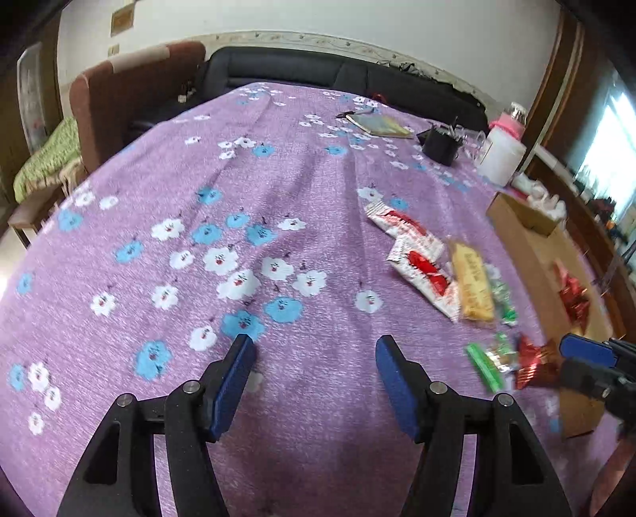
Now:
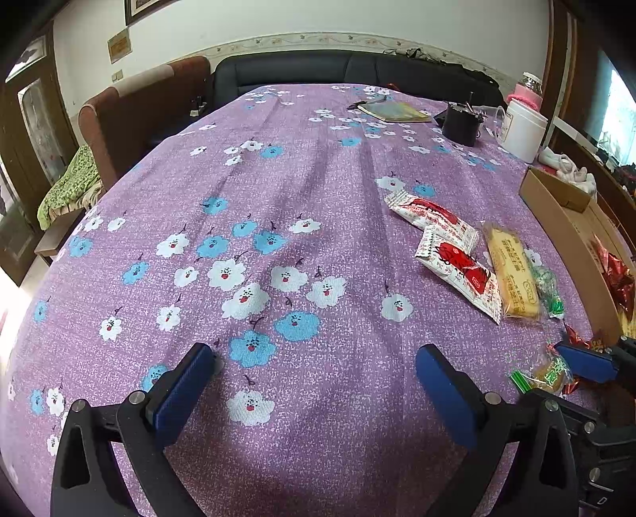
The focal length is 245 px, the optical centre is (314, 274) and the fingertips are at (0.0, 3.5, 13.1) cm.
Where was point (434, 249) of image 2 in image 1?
[404, 255]
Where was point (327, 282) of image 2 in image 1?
[311, 275]
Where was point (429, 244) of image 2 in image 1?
[400, 250]
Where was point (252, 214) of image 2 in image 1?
[245, 208]
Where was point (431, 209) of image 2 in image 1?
[404, 221]
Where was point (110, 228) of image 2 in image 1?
[102, 205]
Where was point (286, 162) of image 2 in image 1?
[276, 163]
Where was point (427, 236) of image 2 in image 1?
[399, 244]
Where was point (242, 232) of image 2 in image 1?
[235, 224]
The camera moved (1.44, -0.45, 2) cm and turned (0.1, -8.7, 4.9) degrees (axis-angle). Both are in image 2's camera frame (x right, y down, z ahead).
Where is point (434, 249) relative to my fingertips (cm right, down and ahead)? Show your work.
In image 1: (404, 255)
Lens distortion: too large to triangulate
Estimated depth ≈ 13.3 cm
Right of the camera ≈ 7.2 cm
Down from the camera ≈ -1.5 cm
Offset = (right, down, depth) − fingertips = (7.2, -1.5, 13.3) − (0.0, 3.5, 13.1) = (7.2, -5.0, 0.2) cm
Between the fingers? no
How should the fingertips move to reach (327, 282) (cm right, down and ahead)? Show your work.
In image 1: (311, 275)
Lens distortion: small
With the camera's turn undone = (311, 275) rotated by (-0.1, 8.7, -4.9) degrees = (348, 274)
Disparity in x = 348 − 327 = 21 px
Pixels from centre = 348 − 314 = 34 px
Depth = (focal length × move right − pixels from centre × move ahead) / disparity = (245 × 1.44 − 34 × 2) / 21 = (352.8 − 68) / 21 = 284.8 / 21 = 13.6 cm
Right of the camera = (x − centre x) × depth / focal length = (327 − 314) × 13.6 / 245 = 0.7 cm
Down from the camera = (y − centre y) × depth / focal length = (282 − 274) × 13.6 / 245 = 0.4 cm
Offset = (right, down, depth) − fingertips = (0.7, 0.4, 13.6) − (0.0, 3.5, 13.1) = (0.7, -3.1, 0.5) cm
Between the fingers? no
